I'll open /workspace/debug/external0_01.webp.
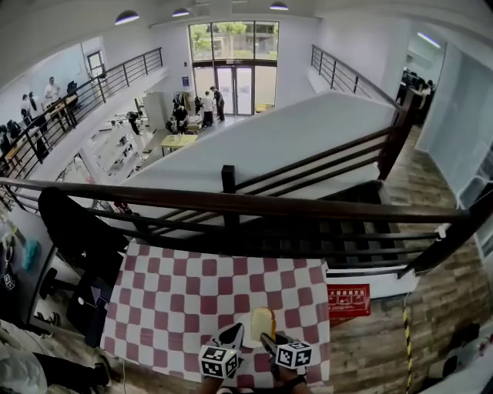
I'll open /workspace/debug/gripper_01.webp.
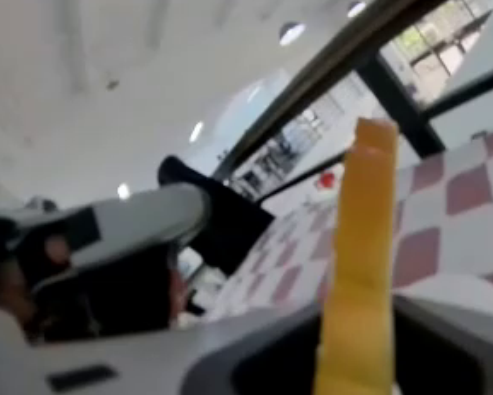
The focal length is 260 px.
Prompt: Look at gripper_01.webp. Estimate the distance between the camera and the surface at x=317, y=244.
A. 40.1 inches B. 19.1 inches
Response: B.

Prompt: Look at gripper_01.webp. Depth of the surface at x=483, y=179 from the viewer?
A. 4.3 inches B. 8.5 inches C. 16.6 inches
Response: B.

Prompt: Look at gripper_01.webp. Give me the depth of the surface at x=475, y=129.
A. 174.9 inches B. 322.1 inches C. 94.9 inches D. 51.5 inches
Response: D.

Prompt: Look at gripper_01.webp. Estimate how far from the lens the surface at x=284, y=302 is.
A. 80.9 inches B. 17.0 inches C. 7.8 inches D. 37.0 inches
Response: B.

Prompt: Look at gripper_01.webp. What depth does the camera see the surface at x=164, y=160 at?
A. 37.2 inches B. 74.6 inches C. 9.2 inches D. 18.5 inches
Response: A.

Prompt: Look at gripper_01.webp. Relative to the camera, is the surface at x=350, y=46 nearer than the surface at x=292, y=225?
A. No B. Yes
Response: B.

